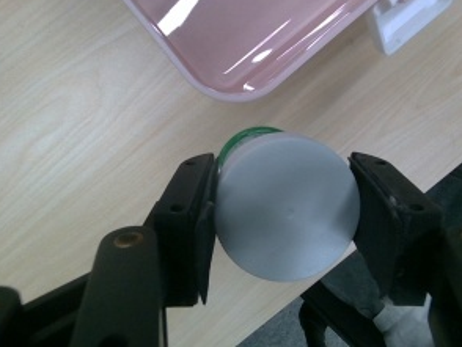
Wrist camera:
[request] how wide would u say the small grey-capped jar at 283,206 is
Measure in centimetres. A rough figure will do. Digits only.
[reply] 4
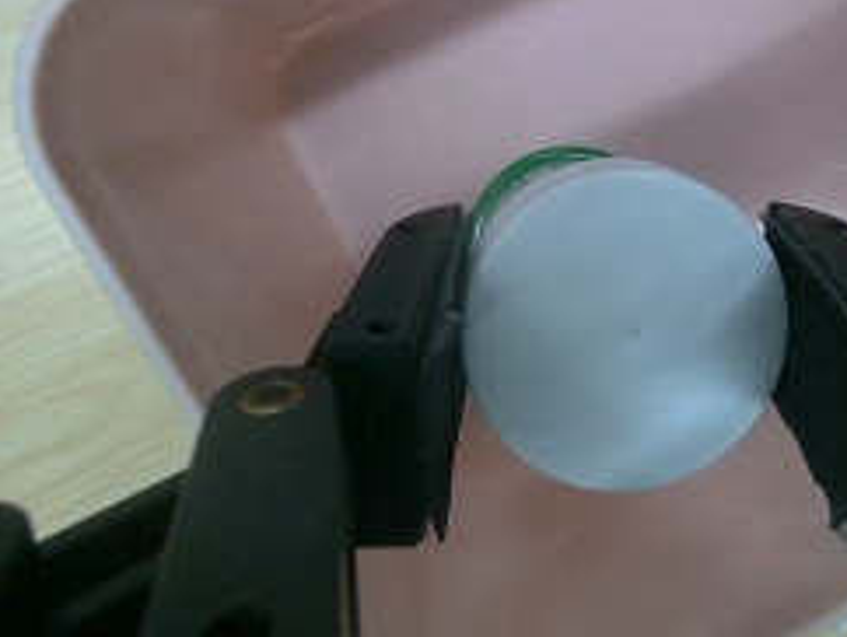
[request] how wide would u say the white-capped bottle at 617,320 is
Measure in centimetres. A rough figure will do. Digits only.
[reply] 4
